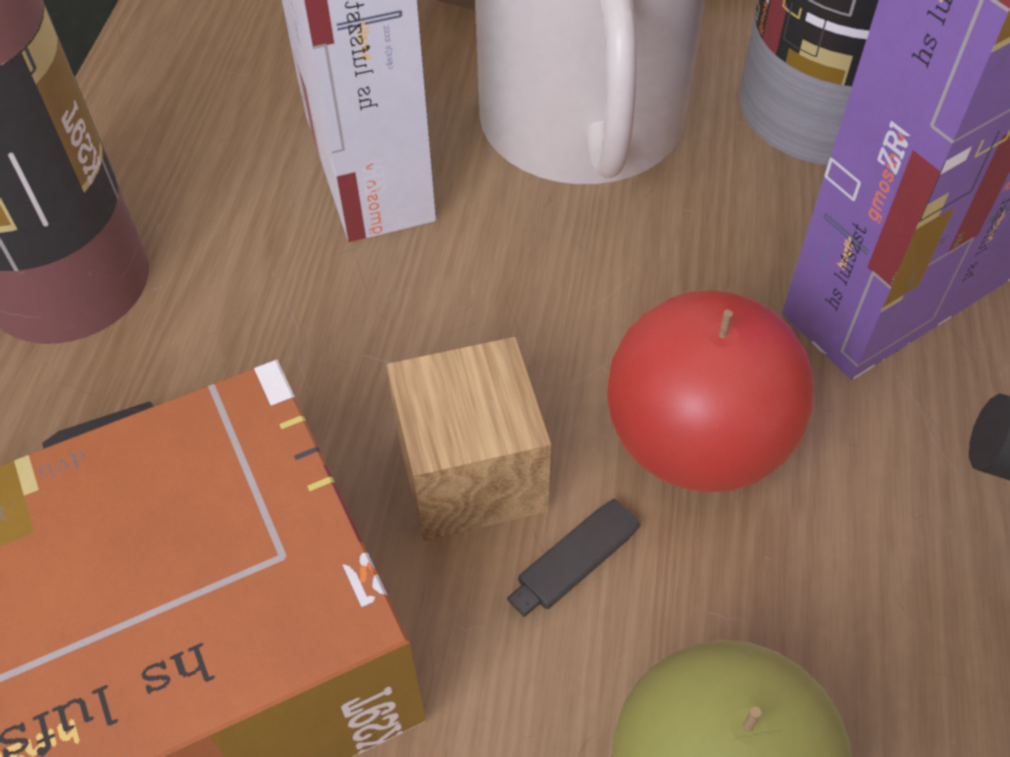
<question>distance camera the mug seen at [567, 78]
I need it in millimeters. A rough figure will do.</question>
<answer>403 mm</answer>
<question>Give me the depth of pixel [815, 392]. I need it in millimeters. A rough figure will do.</question>
<answer>387 mm</answer>
<question>Please estimate how far pixel [662, 131] lies from the plug seen at [573, 557]. I need it in millimeters. A rough figure will do.</question>
<answer>182 mm</answer>
<question>So how far away from us is pixel [738, 38] in this picture, in millimeters? A rough figure will do.</question>
<answer>495 mm</answer>
